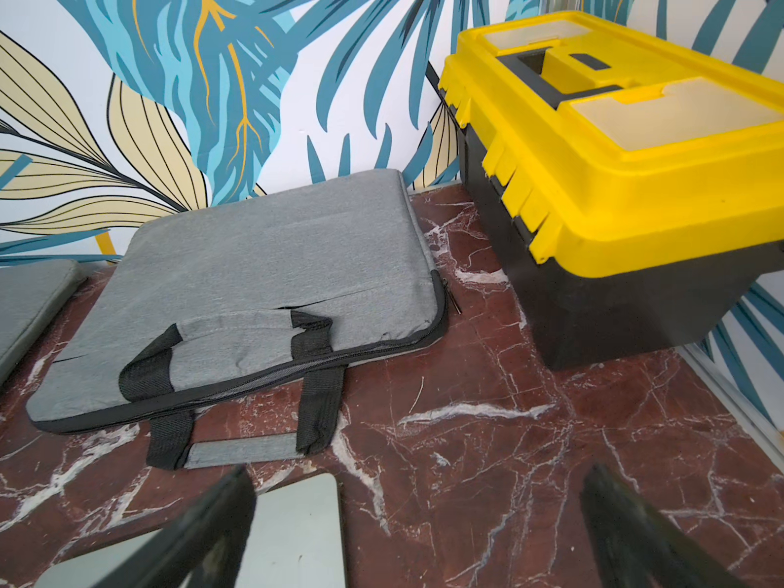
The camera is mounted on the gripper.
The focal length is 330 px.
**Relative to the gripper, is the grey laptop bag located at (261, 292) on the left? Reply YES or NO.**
YES.

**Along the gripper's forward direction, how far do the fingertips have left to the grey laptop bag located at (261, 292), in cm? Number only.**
26.7

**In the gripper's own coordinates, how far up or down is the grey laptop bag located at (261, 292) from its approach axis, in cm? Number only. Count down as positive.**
7.9

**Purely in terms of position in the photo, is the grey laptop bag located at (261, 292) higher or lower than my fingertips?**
Higher.

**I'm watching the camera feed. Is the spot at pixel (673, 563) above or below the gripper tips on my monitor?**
Below.

